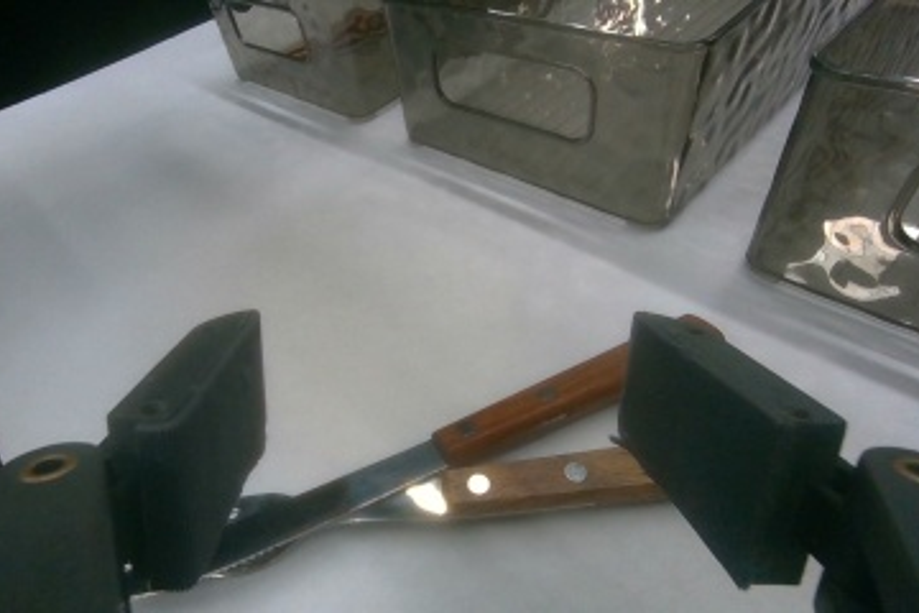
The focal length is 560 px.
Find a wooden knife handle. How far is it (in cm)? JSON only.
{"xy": [583, 389], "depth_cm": 16.9}
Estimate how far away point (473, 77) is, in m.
0.247
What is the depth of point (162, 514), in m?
0.067
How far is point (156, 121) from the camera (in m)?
0.388
